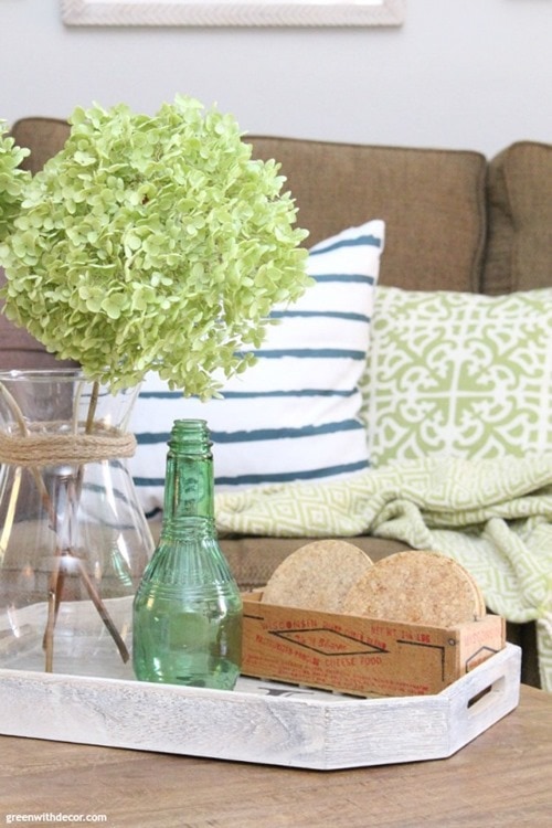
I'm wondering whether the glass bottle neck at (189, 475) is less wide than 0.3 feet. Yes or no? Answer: Yes.
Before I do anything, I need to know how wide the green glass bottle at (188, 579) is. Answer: 0.2 feet.
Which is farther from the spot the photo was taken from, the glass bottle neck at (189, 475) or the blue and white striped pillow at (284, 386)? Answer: The blue and white striped pillow.
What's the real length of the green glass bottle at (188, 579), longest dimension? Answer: 0.6 feet.
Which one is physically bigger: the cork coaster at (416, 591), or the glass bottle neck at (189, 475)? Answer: The cork coaster.
